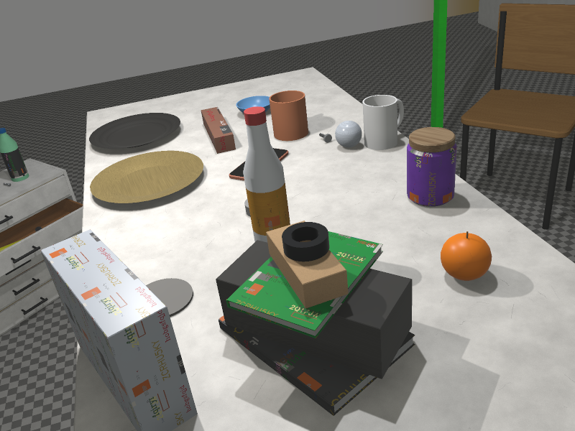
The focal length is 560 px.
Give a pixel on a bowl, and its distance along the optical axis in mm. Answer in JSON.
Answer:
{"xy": [254, 102], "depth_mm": 1460}

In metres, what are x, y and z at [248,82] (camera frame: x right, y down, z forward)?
(-0.117, -0.397, 1.664)

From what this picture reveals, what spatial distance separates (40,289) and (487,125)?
6.525 feet

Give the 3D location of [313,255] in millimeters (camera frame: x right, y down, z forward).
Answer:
(29, 44, 619)

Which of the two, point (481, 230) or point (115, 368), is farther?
point (481, 230)

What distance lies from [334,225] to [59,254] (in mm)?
446

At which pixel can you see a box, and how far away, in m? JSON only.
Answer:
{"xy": [218, 130], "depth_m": 1.255}

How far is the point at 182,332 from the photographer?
29.48 inches

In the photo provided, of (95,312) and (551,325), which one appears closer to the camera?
(95,312)

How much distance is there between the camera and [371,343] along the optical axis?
1.969 feet

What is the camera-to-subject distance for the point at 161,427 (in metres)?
0.60

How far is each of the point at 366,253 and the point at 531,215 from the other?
212.4 centimetres

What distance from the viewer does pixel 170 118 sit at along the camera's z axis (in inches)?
55.95

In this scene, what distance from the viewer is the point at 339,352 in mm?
636

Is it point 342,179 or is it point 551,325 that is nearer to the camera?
point 551,325

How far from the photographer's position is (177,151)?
123.2 cm

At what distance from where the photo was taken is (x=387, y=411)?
604 millimetres

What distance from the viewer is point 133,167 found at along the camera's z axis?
3.961 feet

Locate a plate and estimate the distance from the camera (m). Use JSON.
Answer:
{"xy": [134, 131], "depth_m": 1.407}

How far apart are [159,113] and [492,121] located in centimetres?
150.2
